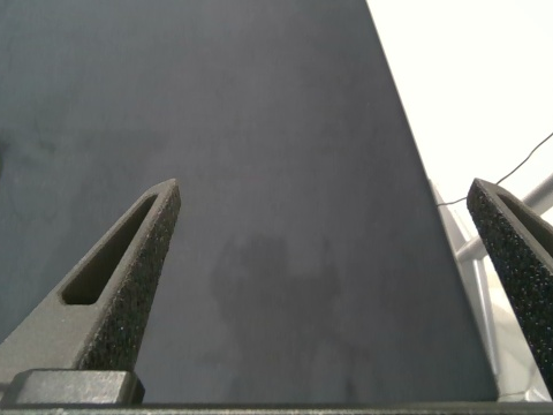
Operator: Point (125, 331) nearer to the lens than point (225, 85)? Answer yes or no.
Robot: Yes.
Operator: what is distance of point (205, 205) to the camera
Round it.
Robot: 44cm.
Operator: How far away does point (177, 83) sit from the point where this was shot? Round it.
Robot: 54cm.
